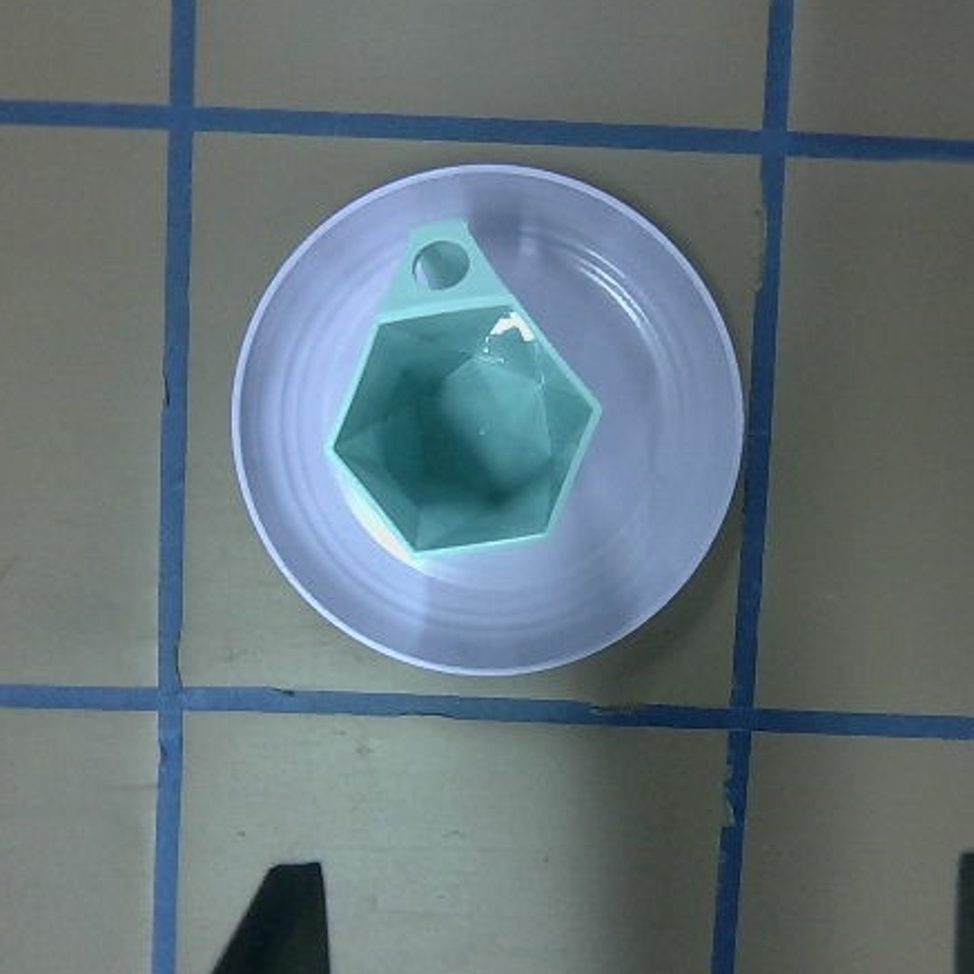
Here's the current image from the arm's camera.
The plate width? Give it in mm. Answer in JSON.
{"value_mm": 202}
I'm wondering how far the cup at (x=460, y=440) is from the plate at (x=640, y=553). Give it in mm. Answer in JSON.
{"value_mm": 88}
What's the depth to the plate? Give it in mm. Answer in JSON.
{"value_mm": 425}
